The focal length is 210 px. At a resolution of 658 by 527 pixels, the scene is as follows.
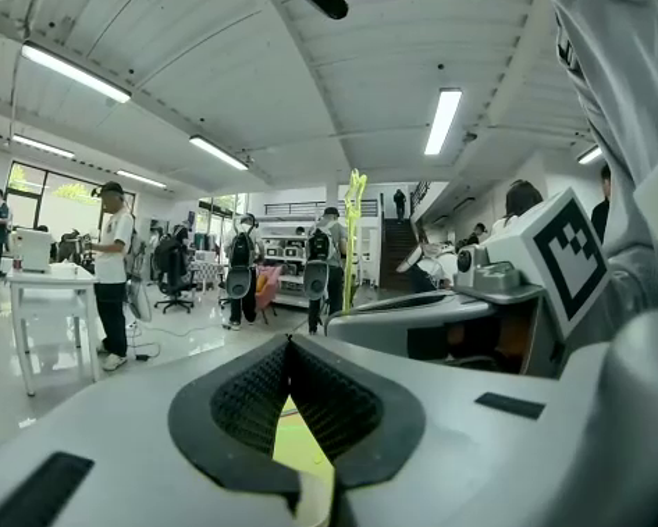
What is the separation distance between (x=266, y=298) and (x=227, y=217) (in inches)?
108.74

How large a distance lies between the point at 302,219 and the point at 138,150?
369.6cm

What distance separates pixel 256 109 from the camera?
86.76 inches

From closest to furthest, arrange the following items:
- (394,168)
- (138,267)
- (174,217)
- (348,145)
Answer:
(138,267) < (348,145) < (394,168) < (174,217)

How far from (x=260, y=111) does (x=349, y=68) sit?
131.9 cm

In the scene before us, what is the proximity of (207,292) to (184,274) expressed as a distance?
1.881m

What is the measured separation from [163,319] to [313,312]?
2278 mm

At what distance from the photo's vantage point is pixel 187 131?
2.224 metres

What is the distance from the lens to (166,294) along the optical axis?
286.4cm

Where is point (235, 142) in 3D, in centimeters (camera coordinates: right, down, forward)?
(-155.4, -208.3, 298.4)

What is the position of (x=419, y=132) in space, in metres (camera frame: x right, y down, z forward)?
(1.458, -1.926, 2.794)

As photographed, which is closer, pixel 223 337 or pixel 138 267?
pixel 138 267

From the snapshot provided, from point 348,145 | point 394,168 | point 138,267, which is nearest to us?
point 138,267

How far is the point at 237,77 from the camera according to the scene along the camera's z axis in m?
1.600

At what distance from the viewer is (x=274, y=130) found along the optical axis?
2732 millimetres

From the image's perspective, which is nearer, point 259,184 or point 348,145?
point 348,145

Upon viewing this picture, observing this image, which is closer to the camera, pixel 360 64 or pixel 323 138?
pixel 360 64

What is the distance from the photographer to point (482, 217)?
4900mm

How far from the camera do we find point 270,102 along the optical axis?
82.55 inches

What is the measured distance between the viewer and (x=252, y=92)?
1.880 m

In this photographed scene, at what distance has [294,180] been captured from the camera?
4459 mm

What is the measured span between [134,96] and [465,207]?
7237mm

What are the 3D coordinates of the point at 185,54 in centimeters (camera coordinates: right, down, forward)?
(-131.7, -204.1, 113.1)
